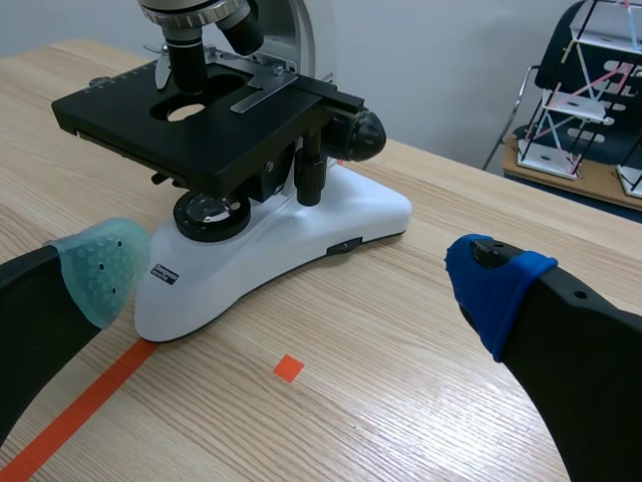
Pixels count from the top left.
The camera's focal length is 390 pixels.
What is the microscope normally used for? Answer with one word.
Magnification
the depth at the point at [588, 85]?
102.7 centimeters
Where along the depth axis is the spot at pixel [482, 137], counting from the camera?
144.9 centimeters
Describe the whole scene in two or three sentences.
A black and white microscope stands on a light wood-grain table marked with a strip and a small square of red-orange. Two dark gripper fingers reach in from the sides, one with a translucent teal tip and the other with a blue covering. In the background on the right, a structure with white tiers and thin coloured rods sits on a brown surface in front of a plain wall.
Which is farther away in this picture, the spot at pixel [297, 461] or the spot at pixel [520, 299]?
the spot at pixel [297, 461]
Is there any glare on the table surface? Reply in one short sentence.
Yes, light reflects off the tabletop toward the lower right.
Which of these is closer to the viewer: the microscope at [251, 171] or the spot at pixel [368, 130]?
the microscope at [251, 171]
